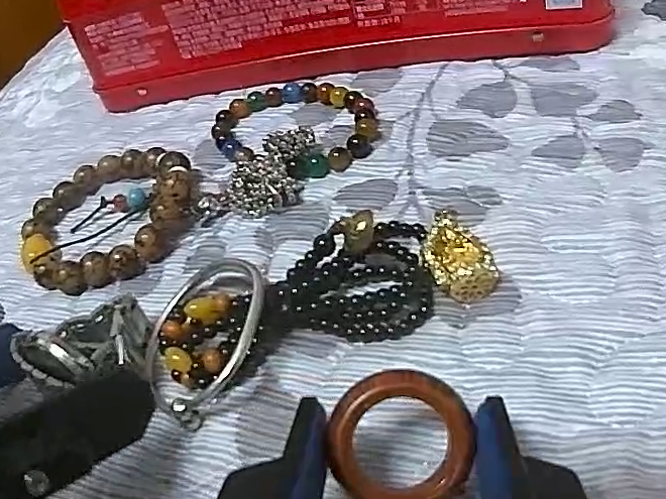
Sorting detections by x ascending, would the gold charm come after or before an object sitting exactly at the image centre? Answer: after
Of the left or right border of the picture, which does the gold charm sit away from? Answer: left
